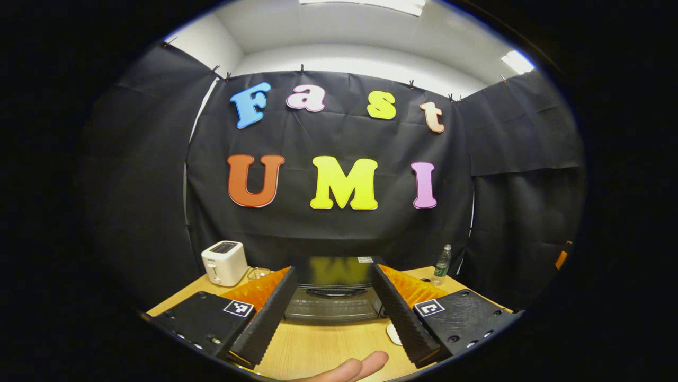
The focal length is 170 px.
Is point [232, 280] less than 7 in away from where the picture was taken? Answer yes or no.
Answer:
no
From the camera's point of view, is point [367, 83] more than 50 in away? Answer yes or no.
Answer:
no
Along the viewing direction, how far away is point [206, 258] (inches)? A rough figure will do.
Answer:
roughly 16 in
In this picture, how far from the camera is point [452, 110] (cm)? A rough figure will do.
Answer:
roughly 89 cm
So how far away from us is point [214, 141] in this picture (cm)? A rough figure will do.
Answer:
roughly 72 cm
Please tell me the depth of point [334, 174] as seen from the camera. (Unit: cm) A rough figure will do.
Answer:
roughly 82 cm
